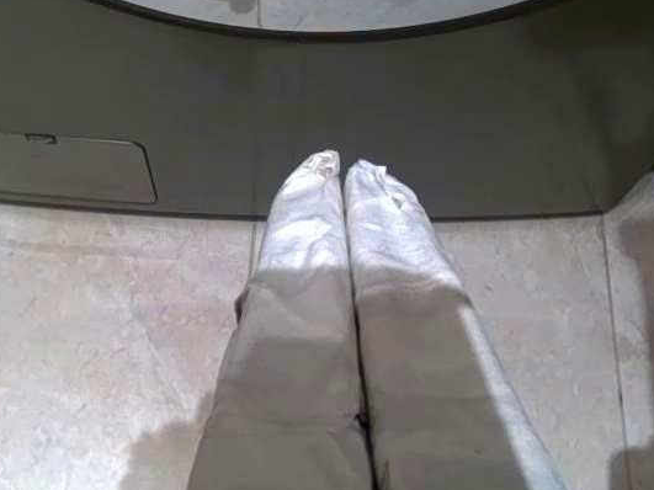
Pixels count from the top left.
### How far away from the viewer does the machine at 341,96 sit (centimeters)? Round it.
58 cm.

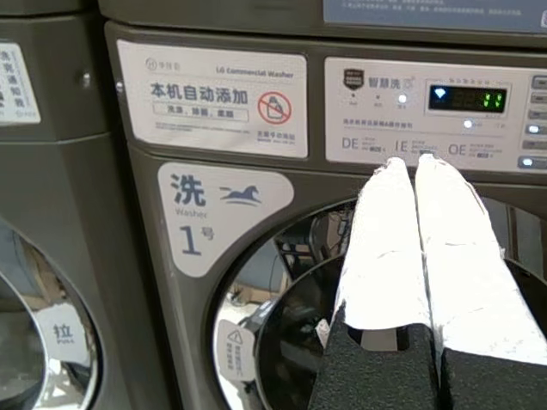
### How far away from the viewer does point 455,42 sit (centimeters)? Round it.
47 cm.

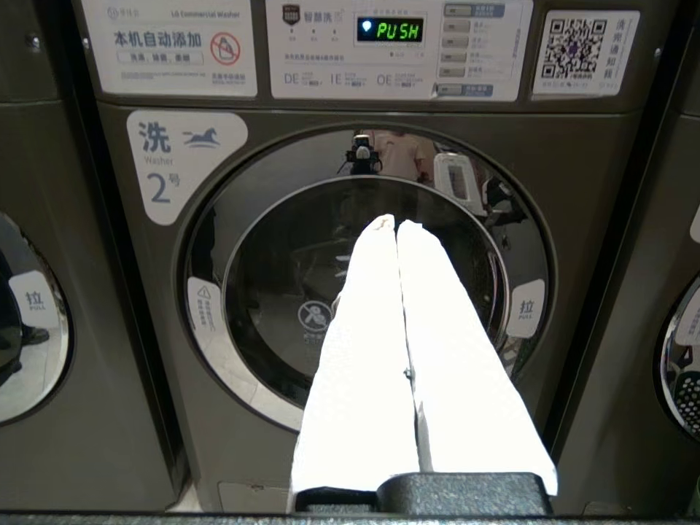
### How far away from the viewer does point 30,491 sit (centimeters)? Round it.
98 cm.

